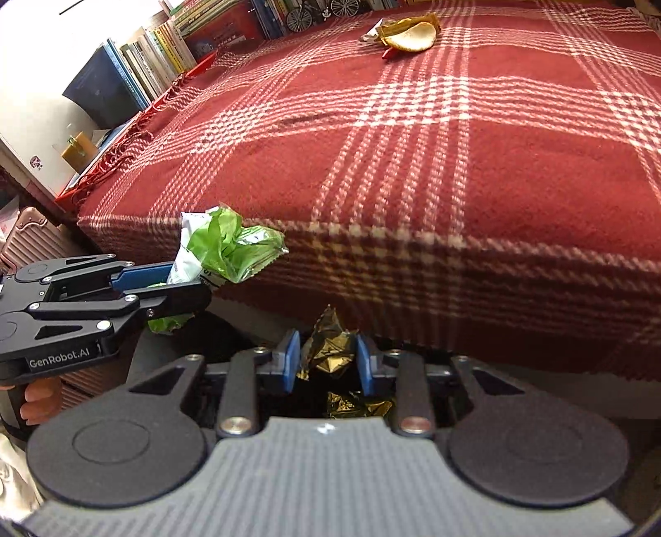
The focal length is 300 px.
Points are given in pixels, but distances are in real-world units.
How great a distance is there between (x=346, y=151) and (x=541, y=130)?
0.433 ft

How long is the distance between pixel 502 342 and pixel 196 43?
94.2 centimetres

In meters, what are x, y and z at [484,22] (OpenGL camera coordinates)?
(0.210, 0.319, -0.274)

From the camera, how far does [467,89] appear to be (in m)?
0.192

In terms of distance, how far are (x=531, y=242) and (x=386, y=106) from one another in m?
0.157

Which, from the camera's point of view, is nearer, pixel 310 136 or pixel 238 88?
pixel 310 136

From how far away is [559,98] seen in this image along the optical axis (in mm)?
152

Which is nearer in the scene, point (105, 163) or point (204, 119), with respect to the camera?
point (204, 119)

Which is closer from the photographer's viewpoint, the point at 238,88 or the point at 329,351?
the point at 329,351

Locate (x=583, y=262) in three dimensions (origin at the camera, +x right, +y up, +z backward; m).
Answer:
(0.117, 0.000, -0.104)

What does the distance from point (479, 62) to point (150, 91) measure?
703 mm

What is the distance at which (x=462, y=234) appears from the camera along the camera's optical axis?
0.135 meters

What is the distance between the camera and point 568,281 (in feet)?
0.365

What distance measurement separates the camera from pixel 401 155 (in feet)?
0.574

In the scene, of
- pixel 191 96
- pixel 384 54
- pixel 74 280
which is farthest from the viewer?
pixel 191 96

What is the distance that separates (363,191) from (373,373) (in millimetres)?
108

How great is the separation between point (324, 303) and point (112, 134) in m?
0.665

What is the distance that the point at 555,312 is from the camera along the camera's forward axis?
12.9 cm

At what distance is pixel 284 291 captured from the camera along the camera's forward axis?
0.263 metres

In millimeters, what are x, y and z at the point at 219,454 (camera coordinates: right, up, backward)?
(-20, -35, -46)

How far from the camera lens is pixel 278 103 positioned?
0.980 feet

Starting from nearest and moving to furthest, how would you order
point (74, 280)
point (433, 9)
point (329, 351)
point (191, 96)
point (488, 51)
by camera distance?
point (329, 351) < point (74, 280) < point (488, 51) < point (433, 9) < point (191, 96)

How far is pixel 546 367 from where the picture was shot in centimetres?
18.3
